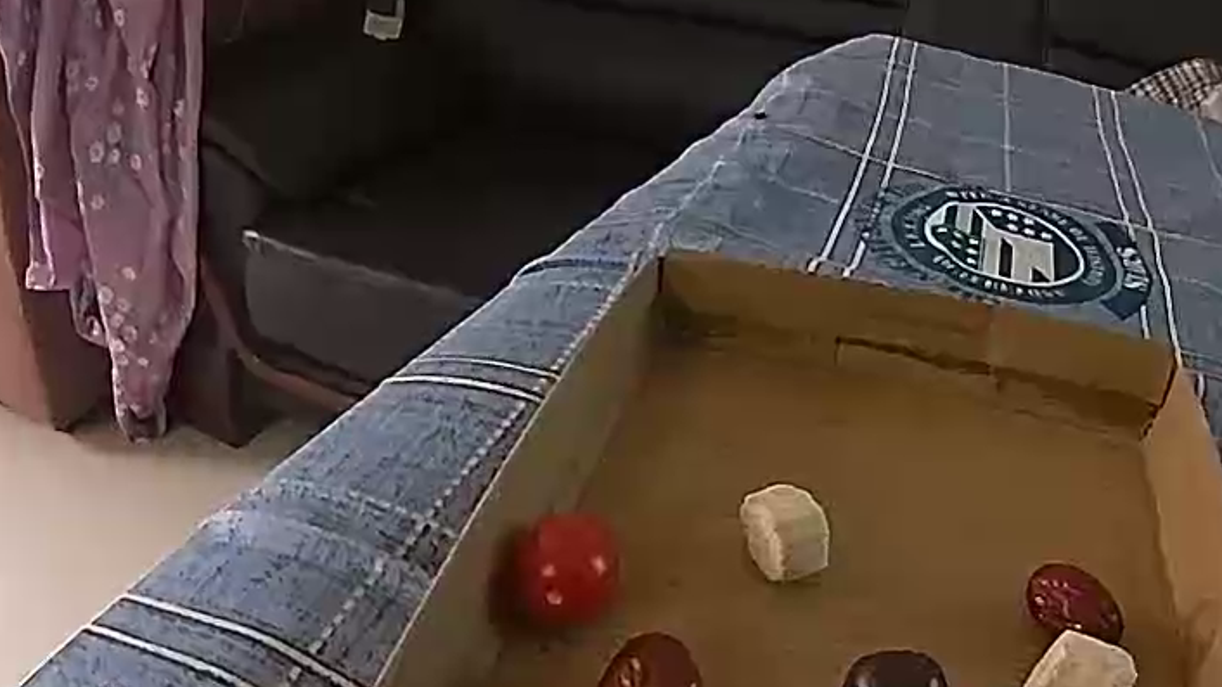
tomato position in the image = (566,568)
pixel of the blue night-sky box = not found
